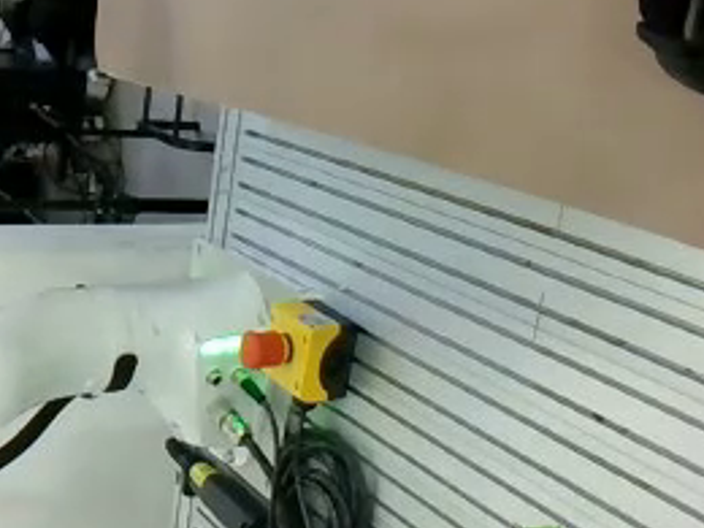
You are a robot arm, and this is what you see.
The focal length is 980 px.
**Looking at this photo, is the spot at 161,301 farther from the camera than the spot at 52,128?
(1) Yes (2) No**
(2)

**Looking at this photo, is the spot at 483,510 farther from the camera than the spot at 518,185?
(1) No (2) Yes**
(2)

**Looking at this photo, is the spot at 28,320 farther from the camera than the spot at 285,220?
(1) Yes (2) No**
(2)

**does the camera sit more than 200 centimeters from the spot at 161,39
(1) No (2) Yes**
(1)

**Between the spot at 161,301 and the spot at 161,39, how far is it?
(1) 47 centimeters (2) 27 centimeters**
(2)

